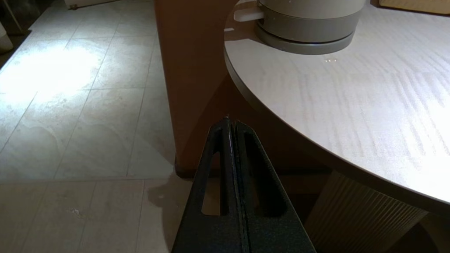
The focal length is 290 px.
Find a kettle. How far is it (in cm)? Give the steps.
Position in the image: (307, 12)
Endpoints: (234, 17), (359, 17)
Apparent size = 359 - 234 = 125 px
Actual size ~ 15.6 cm
Depth = focal length * actual size / apparent size = 290 * 15.6 / 125 = 36.2 cm
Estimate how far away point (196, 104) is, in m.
0.850
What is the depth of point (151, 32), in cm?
181.1
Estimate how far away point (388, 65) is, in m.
0.354
